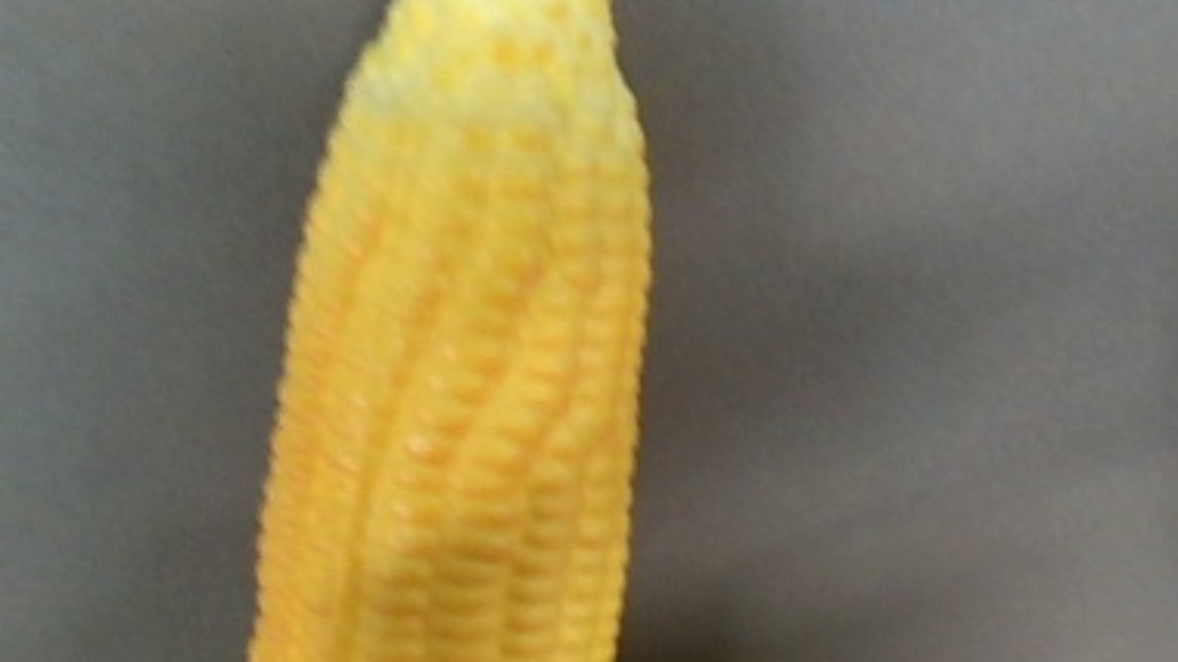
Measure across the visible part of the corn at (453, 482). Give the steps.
True size: about 4.6 cm
Edges: (271, 465), (629, 500)
Apparent size = sqrt((629 - 271)^2 + (500 - 465)^2) = 360 px
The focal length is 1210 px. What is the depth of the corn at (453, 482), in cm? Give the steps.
Depth = focal length * true size / apparent size = 1210 * 4.6 / 360 = 15.5 cm
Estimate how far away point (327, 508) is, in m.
0.147
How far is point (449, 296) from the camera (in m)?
0.136
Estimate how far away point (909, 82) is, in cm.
16.8
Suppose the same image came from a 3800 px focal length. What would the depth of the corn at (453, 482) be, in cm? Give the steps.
Depth = focal length * true size / apparent size = 3800 * 4.6 / 360 = 48.6 cm
